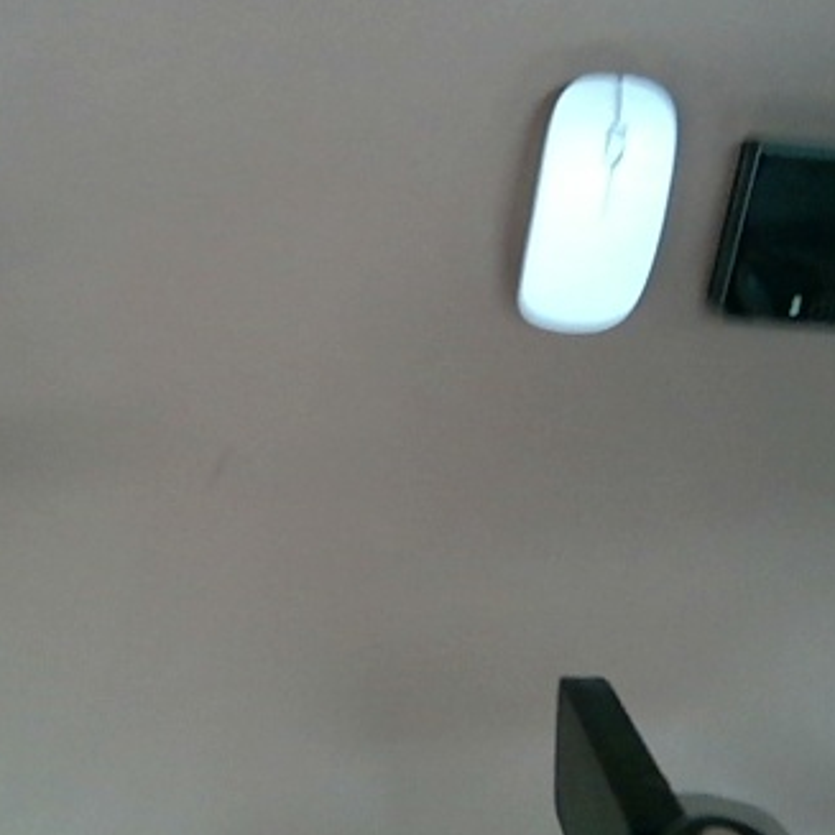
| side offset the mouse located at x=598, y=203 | right by 0.127 m |
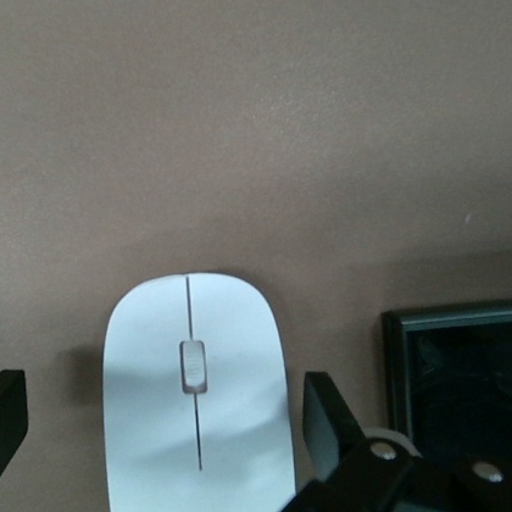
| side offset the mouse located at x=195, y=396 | right by 0.010 m |
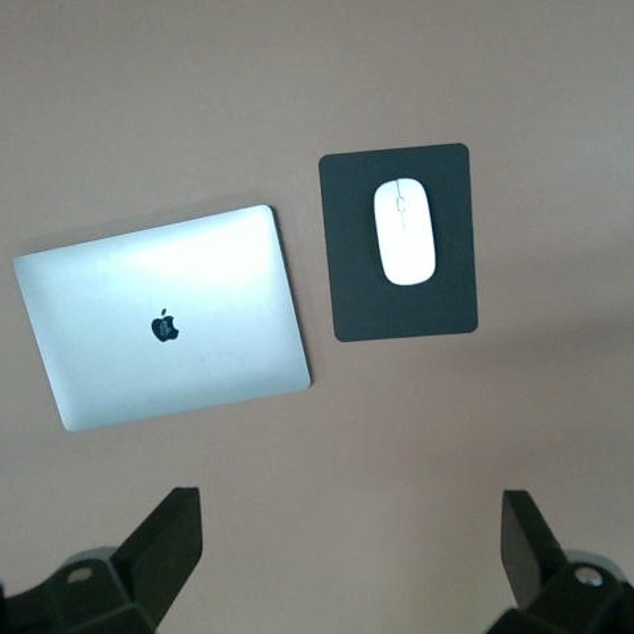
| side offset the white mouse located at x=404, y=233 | right by 0.033 m |
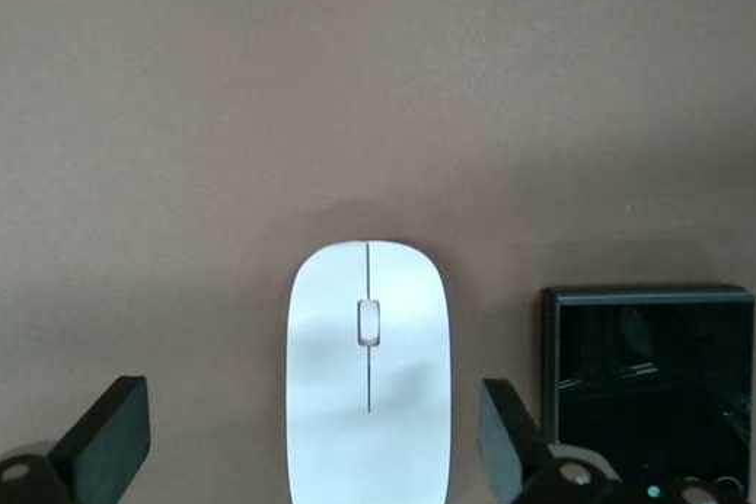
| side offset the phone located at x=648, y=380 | right by 0.117 m |
